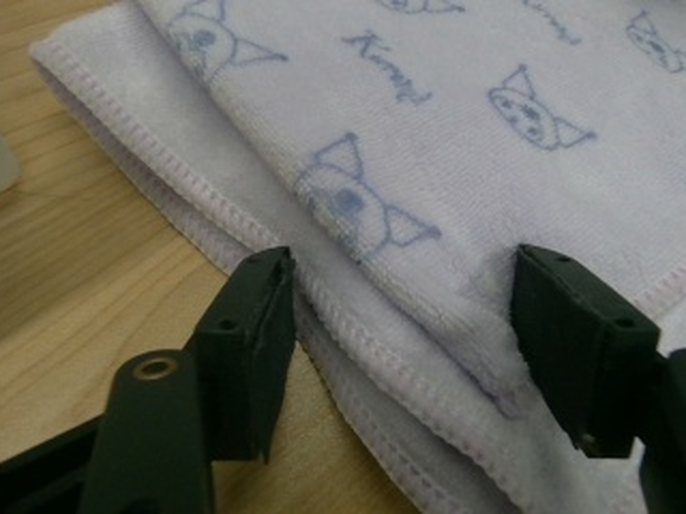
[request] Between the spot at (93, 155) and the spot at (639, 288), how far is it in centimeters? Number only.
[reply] 13.3
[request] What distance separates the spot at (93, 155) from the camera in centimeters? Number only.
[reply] 12.2
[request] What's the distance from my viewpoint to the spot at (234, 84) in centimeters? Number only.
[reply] 9.2
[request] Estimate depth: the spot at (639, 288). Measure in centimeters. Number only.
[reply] 9.2
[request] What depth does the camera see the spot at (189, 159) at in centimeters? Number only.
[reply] 9.2
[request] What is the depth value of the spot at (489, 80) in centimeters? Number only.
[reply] 10.3
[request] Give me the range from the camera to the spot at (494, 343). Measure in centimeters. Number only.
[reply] 8.3
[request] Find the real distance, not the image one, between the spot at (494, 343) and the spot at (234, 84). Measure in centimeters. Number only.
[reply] 7.0
